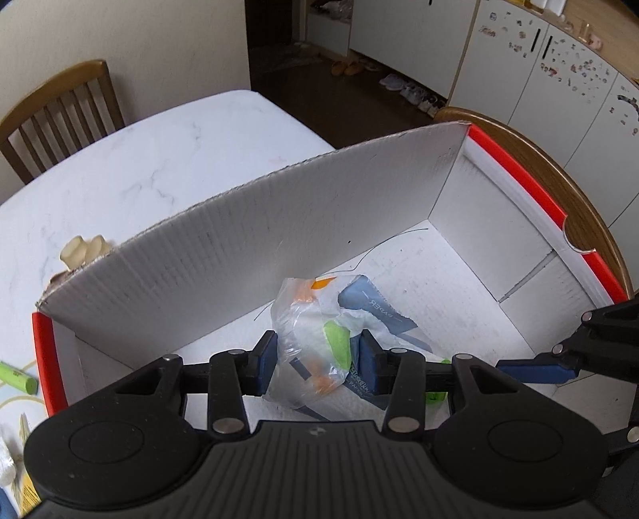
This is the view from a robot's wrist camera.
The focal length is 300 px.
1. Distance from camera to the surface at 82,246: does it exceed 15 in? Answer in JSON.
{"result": false}
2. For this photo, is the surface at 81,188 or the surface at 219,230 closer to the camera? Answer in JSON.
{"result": "surface at 219,230"}
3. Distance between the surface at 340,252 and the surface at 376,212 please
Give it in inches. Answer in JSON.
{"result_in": 1.6}
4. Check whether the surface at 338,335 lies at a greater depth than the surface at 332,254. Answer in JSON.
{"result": false}
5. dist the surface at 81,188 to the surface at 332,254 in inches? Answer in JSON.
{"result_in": 12.5}
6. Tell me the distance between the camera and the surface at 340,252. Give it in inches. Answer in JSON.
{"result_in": 8.6}
